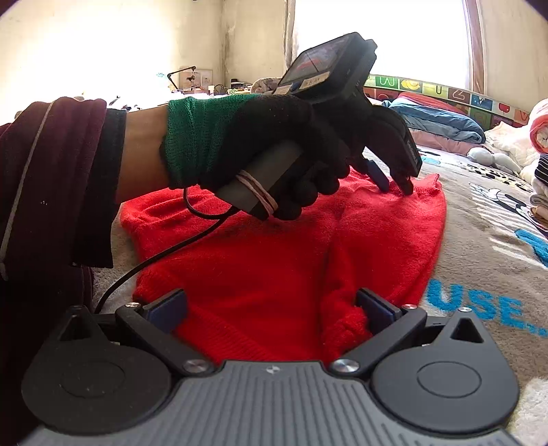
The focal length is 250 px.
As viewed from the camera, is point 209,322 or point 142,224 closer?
point 209,322

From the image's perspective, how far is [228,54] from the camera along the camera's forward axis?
2050 millimetres

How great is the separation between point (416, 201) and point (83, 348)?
11.62 inches

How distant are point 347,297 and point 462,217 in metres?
0.234

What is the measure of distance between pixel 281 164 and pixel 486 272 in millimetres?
185

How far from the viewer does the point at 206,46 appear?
187.1 centimetres

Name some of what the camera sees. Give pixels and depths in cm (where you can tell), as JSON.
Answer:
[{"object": "black cable", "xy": [154, 260]}, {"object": "red garment", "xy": [260, 260], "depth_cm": 16.0}]

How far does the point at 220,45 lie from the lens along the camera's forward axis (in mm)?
1996

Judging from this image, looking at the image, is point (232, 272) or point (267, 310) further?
point (232, 272)

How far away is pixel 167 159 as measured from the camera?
0.464 feet

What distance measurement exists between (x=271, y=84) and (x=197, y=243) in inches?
22.94

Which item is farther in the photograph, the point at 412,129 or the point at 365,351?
the point at 412,129

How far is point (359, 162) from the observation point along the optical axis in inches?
9.70

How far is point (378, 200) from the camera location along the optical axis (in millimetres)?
240

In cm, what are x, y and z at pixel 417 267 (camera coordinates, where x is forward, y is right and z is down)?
(14.1, 9.3, 2.3)

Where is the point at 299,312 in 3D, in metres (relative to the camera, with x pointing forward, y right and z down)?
(0.128, 0.015, 0.042)

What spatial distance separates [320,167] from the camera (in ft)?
0.627

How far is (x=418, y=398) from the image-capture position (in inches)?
1.54
